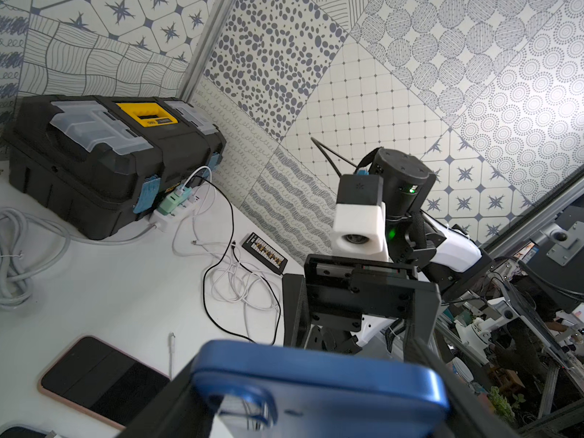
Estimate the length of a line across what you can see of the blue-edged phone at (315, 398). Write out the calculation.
True size ≈ 6.9 cm
Edges: (193, 384), (445, 414)
Apparent size = √((445 − 193)² + (414 − 384)²) = 254 px
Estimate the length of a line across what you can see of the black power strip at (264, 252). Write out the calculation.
True size ≈ 14.3 cm
Edges: (246, 238), (284, 268)
Apparent size = √((284 − 246)² + (268 − 238)²) = 48 px
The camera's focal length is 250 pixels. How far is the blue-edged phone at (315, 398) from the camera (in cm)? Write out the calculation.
Depth = focal length × true size / apparent size = 250 × 6.9 / 254 = 6.8 cm
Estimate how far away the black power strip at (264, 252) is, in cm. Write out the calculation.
Depth = focal length × true size / apparent size = 250 × 14.3 / 48 = 74.5 cm
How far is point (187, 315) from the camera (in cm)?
49.0
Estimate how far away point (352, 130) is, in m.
0.73
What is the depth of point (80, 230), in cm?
47.0
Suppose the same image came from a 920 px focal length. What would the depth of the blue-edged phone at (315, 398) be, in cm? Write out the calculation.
Depth = focal length × true size / apparent size = 920 × 6.9 / 254 = 25.0 cm
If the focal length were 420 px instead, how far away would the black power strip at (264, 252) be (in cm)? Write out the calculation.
Depth = focal length × true size / apparent size = 420 × 14.3 / 48 = 125.1 cm
